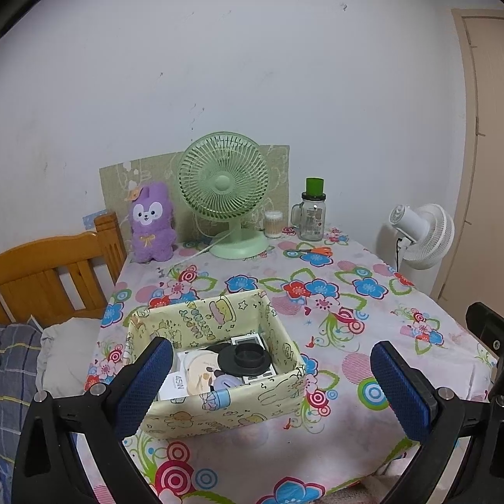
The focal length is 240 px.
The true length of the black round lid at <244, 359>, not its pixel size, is 2.8 in.
